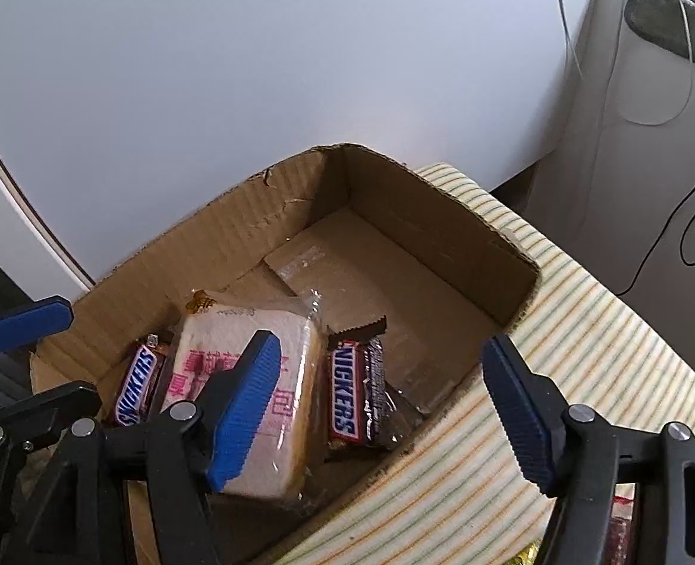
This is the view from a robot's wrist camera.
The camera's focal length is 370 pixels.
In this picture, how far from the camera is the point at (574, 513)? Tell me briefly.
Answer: Maybe 0.044 m.
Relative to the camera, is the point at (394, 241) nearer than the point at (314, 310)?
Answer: Nope
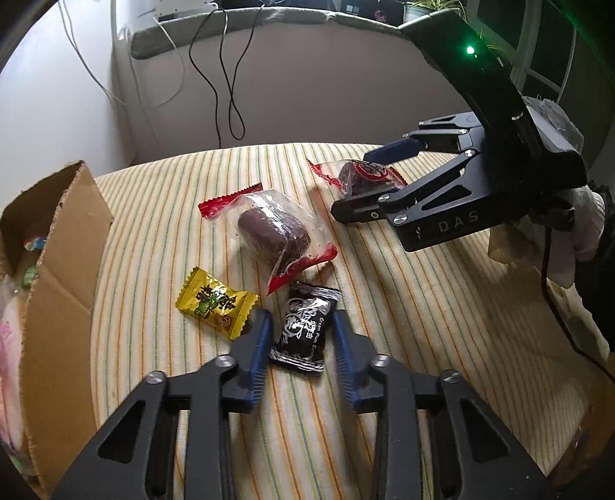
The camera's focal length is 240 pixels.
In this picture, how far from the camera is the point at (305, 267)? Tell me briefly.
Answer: Maybe 0.127 m.
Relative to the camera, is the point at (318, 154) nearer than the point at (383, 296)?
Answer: Nope
